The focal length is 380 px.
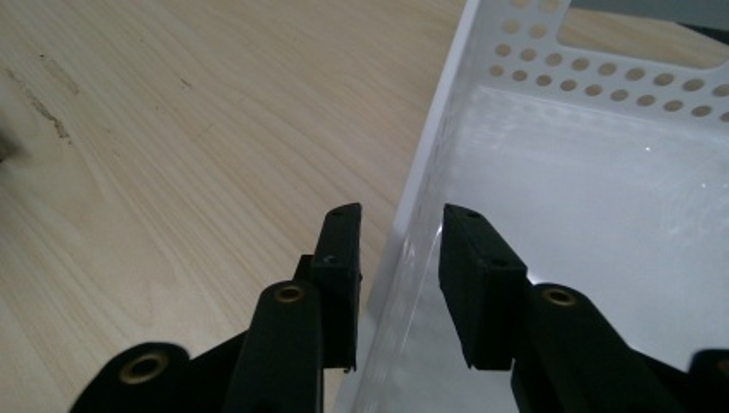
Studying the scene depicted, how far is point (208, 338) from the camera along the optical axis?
0.19 metres

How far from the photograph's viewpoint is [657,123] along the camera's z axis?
21.9 cm

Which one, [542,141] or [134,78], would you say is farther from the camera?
[134,78]

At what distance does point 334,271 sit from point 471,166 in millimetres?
164

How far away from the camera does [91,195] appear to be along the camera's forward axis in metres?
0.23

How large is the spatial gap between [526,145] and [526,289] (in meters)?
0.17

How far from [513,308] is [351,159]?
166mm

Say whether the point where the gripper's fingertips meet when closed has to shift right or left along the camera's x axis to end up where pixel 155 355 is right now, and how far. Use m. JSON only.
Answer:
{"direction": "left", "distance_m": 0.041}

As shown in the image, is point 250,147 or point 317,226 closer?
point 317,226

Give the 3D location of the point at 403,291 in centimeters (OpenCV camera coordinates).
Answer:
(1.9, 4.1, 18.1)

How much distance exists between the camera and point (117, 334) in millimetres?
192

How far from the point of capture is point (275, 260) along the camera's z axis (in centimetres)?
20.4

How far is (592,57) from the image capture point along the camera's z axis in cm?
20.5

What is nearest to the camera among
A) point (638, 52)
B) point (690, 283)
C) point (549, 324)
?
point (549, 324)

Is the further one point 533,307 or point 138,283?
point 138,283

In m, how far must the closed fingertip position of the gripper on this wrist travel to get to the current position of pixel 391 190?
0.10

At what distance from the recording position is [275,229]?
211 millimetres

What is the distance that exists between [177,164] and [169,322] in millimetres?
97

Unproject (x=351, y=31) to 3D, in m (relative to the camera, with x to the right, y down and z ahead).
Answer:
(-0.009, -0.126, 0.271)

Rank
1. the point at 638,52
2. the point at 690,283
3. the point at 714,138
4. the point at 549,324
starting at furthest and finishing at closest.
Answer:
the point at 638,52
the point at 714,138
the point at 690,283
the point at 549,324

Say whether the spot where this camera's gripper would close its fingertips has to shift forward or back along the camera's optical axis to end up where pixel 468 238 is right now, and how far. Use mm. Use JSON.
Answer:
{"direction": "back", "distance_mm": 30}

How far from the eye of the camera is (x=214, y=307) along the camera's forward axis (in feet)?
0.64

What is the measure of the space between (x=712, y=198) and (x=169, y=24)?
1.234 feet

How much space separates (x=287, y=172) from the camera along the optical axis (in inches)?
8.88

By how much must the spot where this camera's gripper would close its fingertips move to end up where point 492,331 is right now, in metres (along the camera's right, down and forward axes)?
(0.016, 0.018, -0.039)

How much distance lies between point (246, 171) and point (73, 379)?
0.450ft

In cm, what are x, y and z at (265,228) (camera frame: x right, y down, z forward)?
(-5.6, 1.2, 21.2)
